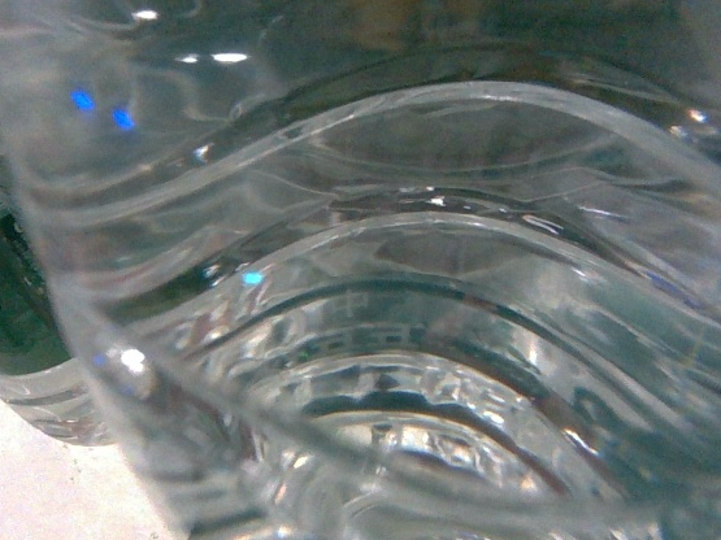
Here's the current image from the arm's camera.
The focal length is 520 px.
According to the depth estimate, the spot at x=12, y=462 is 20.8 centimetres from the camera.
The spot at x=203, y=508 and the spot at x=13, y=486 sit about 9.3 centimetres from each other.
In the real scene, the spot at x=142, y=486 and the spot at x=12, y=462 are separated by 6.5 centimetres, point to point.
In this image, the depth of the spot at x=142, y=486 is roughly 18.9 centimetres.
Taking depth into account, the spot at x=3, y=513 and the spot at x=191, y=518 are 8.2 centimetres apart.
